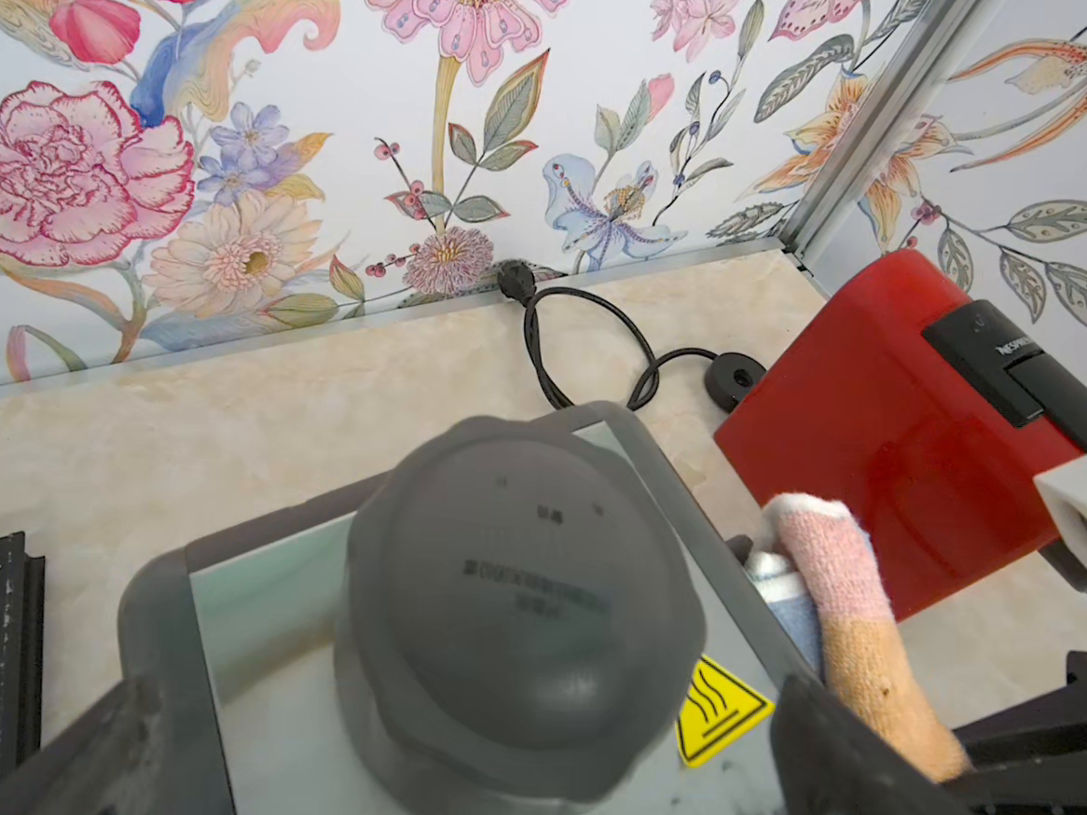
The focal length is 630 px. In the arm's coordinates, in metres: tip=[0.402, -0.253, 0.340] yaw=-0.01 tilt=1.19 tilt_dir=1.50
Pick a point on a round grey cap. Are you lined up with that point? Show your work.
Round grey cap: at (512, 637)
Going straight down, the gripper lands at: (455, 736)
Gap right in the image ~ 0.008 m
Gap up in the image ~ 0.013 m
Image right, in the arm's axes = (cos(yaw), sin(yaw)) = (cos(-0.01), sin(-0.01)) = (1.000, -0.010)
Image up, in the arm's axes = (-sin(yaw), cos(yaw)) = (0.010, 1.000)
Move = gap right * image right + gap up * image up = 0.008 * (1.000, -0.010) + 0.013 * (0.010, 1.000) = (0.008, 0.013) m
Target = tip + move = (0.402, -0.253) + (0.008, 0.013) = (0.410, -0.240) m
Length of the move = sqrt(0.008**2 + 0.013**2) = 0.015 m
Lined up (within 0.02 m)? 0.015 < 0.02, so yes
